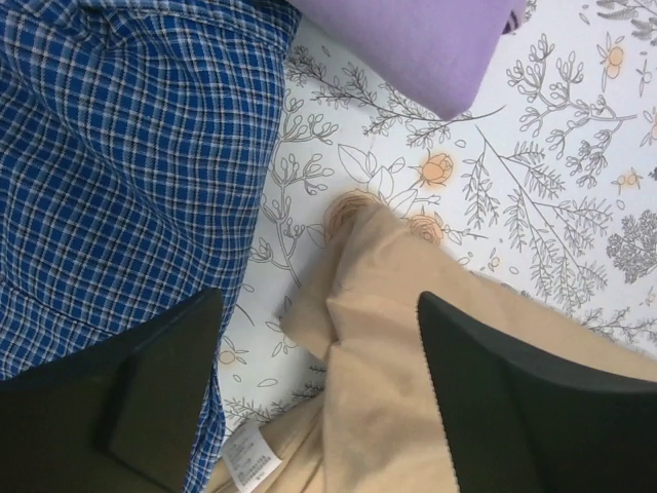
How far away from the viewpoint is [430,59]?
0.463ft

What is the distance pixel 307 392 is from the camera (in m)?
0.241

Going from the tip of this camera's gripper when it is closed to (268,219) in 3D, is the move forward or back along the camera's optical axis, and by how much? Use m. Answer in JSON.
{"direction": "forward", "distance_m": 0.061}

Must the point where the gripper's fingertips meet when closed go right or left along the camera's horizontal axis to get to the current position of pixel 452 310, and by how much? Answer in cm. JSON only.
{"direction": "right", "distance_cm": 4.0}

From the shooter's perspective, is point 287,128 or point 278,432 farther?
point 278,432

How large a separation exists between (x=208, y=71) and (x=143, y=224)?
0.066 meters

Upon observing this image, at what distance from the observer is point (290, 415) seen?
0.239m

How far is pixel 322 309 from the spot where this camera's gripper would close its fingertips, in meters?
0.077

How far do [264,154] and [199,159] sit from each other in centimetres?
2.9

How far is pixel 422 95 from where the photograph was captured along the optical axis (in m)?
0.152

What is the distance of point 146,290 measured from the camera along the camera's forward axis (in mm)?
165

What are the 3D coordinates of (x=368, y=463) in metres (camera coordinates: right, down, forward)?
(0.029, 0.130, 0.244)

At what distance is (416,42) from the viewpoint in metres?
0.137

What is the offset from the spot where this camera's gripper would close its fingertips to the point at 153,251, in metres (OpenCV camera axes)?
(-0.068, -0.018, 0.016)

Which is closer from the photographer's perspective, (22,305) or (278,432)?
(22,305)

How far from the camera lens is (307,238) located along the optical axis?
0.218 m

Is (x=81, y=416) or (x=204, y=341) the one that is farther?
(x=204, y=341)

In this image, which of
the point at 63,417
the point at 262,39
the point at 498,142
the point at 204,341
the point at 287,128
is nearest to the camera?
the point at 63,417

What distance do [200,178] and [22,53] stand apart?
0.211ft

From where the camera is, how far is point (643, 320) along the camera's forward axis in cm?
30.0

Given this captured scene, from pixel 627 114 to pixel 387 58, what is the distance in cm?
20.4

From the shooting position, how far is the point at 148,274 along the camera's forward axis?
166 millimetres

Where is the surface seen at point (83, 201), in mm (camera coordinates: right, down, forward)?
(-91, -19, 154)

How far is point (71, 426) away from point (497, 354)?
80 mm

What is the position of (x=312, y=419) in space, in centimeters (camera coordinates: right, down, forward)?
(-0.5, 10.2, 24.1)

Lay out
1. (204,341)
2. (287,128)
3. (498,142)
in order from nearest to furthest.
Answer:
(204,341), (287,128), (498,142)

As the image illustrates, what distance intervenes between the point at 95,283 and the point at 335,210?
0.391 feet
